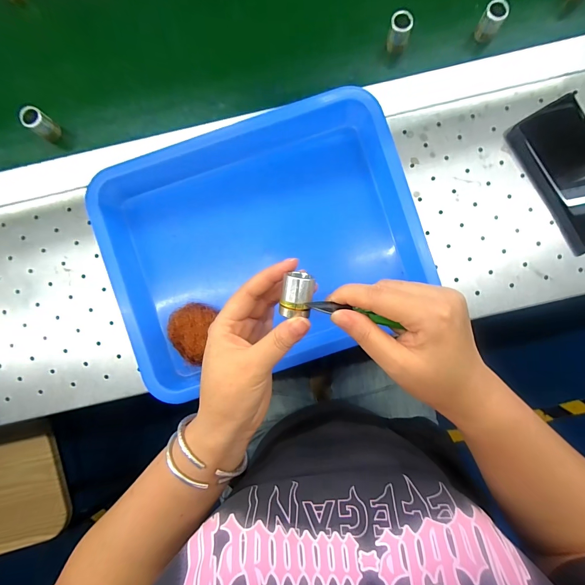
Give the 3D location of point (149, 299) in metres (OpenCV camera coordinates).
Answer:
(-0.158, 0.010, 0.368)

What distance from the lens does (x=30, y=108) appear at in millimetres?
377

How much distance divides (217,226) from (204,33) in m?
0.226

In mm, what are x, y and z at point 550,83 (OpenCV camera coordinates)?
(293, -234, 370)

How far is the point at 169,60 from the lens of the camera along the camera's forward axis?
406 mm

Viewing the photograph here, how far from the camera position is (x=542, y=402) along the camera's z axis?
96.3cm

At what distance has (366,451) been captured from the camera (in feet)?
1.026

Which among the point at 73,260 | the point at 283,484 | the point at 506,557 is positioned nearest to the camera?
the point at 506,557

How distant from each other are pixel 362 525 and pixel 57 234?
428 mm

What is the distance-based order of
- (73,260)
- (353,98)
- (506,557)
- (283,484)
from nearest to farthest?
1. (506,557)
2. (283,484)
3. (353,98)
4. (73,260)

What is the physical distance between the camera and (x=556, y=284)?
34.8cm

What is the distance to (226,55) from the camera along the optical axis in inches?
16.07

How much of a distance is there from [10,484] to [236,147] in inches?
31.52

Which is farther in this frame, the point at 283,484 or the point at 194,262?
the point at 194,262

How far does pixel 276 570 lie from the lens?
189 mm

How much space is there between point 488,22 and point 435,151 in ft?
0.479

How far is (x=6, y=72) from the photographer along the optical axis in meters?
0.418

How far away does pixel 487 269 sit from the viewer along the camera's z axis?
0.356 meters

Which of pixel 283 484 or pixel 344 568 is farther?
pixel 283 484

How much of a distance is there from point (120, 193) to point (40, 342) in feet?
0.636

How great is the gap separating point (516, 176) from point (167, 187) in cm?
39.3

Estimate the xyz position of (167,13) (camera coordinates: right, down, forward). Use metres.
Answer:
(-0.146, -0.326, 0.416)

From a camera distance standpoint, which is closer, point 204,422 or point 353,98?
point 204,422
